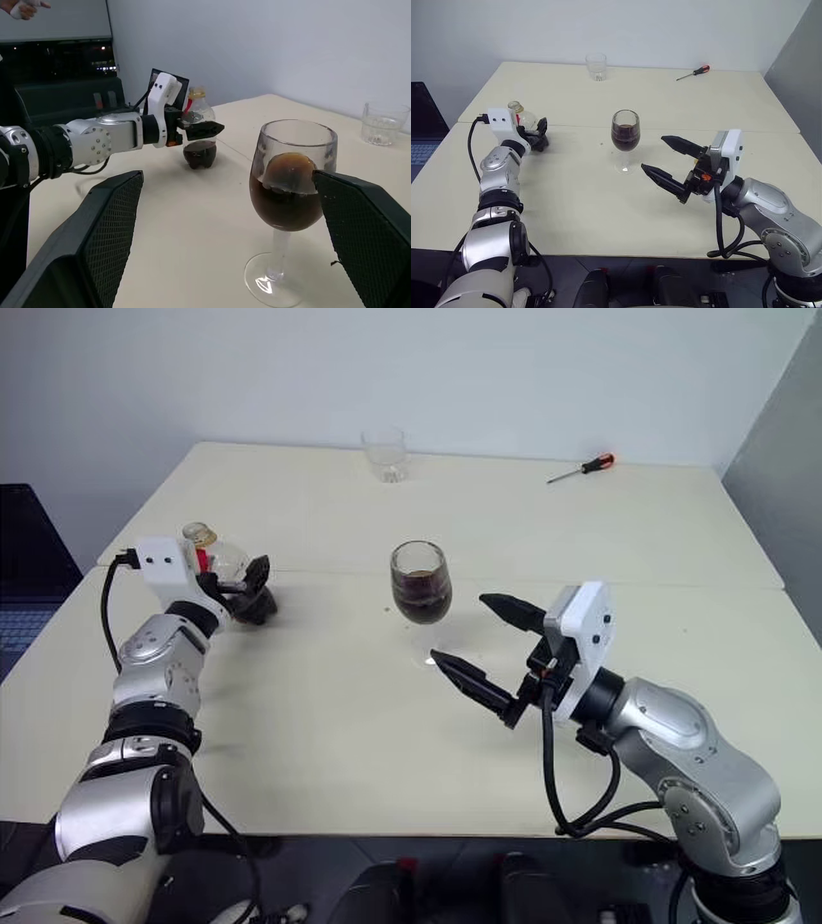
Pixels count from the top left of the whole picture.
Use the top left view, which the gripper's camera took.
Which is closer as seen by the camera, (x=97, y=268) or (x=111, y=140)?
(x=97, y=268)

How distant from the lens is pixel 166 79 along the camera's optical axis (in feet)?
1.304

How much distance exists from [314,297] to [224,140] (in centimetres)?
39.3

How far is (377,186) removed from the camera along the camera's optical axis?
75 mm

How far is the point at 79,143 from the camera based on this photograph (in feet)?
1.070

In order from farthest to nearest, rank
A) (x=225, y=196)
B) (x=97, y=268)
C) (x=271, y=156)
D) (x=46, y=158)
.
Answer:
(x=225, y=196) → (x=46, y=158) → (x=271, y=156) → (x=97, y=268)

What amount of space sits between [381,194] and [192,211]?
1.059ft

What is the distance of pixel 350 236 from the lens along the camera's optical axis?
77 millimetres

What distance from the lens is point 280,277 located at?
274 mm

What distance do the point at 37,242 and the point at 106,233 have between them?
33.3cm

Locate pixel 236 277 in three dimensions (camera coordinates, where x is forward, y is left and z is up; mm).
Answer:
(279, -37, -137)

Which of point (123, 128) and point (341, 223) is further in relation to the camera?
point (123, 128)

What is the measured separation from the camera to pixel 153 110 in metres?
0.409

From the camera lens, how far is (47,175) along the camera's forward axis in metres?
0.307

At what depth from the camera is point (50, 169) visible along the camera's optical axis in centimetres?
30.2

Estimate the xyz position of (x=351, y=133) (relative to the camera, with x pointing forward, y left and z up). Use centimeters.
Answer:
(61.2, -36.1, 5.0)

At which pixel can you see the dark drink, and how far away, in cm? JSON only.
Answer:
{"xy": [285, 204], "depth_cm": 19.7}

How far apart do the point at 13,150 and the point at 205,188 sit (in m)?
0.274
